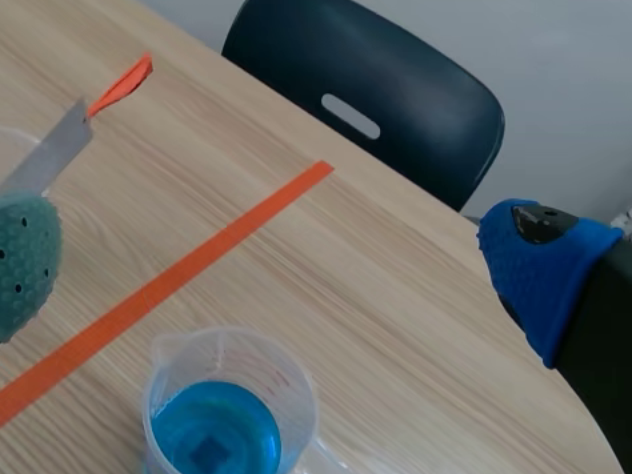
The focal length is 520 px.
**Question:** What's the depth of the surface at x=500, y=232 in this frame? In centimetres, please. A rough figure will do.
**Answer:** about 11 centimetres

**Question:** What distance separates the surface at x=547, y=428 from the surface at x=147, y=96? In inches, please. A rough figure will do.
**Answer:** about 20 inches

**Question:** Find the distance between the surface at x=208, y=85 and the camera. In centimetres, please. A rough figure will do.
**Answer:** about 62 centimetres

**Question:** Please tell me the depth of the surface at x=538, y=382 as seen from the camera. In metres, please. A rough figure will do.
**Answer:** about 0.47 metres

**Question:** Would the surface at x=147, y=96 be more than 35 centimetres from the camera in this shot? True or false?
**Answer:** true

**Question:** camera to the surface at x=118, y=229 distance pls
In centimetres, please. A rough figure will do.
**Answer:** about 44 centimetres

